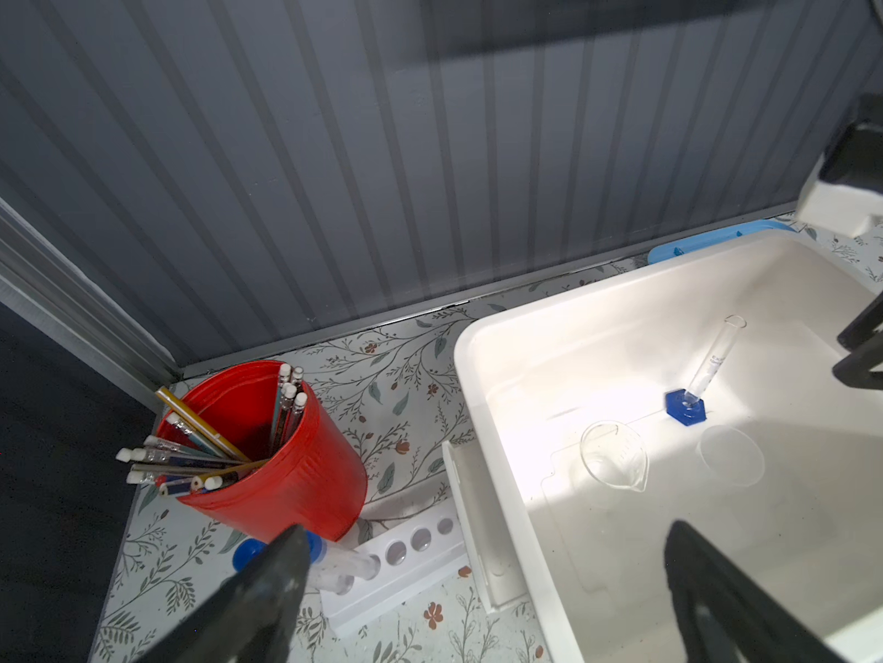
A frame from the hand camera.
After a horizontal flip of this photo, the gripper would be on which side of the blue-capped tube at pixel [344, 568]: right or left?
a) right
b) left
b) left
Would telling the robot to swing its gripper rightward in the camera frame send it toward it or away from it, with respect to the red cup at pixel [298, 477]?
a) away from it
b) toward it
a) away from it
